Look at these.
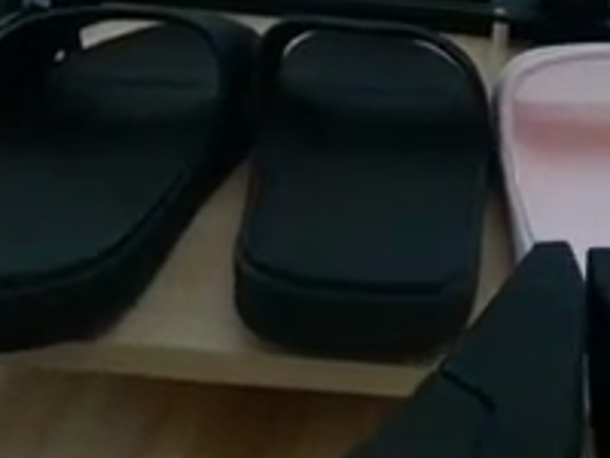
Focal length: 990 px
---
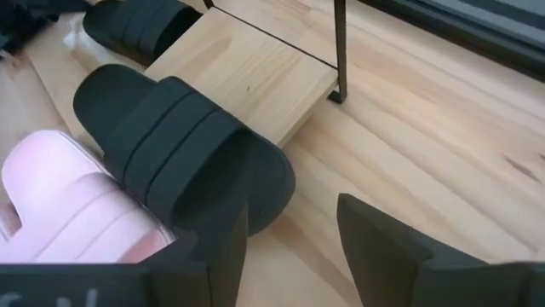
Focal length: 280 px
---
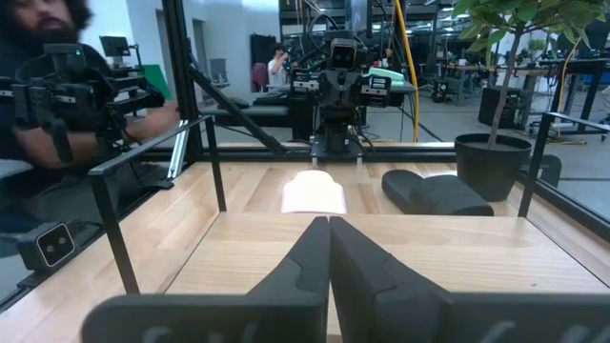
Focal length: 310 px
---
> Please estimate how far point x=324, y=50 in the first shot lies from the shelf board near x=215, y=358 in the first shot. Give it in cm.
about 23.1 centimeters
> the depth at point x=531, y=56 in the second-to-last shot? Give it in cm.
about 24.3 centimeters
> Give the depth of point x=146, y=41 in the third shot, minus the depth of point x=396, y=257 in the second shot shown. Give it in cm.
402.7 centimeters
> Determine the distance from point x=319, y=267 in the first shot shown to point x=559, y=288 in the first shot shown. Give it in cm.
about 21.8 centimeters
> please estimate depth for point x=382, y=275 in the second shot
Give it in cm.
about 7.3 centimeters
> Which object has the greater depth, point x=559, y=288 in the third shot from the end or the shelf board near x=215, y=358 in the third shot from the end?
the shelf board near x=215, y=358 in the third shot from the end
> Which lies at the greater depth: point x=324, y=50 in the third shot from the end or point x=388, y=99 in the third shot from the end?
point x=324, y=50 in the third shot from the end
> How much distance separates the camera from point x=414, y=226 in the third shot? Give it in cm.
about 37.0 centimeters
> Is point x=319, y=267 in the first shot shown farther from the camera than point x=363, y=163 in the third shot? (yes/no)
no
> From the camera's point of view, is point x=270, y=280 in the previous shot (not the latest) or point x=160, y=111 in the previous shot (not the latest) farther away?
point x=270, y=280 in the previous shot (not the latest)
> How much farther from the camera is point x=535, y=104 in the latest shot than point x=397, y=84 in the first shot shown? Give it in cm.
260.3 centimeters
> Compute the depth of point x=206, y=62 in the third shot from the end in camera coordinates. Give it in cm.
about 48.5 centimeters
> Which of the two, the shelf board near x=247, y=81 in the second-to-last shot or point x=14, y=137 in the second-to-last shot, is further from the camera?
point x=14, y=137 in the second-to-last shot
